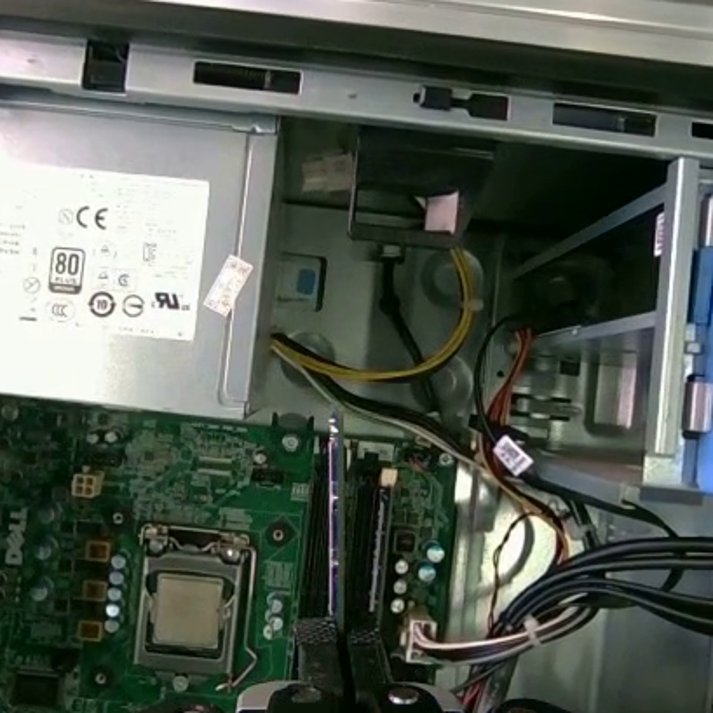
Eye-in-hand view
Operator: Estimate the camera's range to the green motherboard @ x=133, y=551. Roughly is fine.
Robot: 32 cm.
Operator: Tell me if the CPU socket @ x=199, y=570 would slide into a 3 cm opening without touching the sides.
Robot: No.
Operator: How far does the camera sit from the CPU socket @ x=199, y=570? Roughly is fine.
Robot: 32 cm.
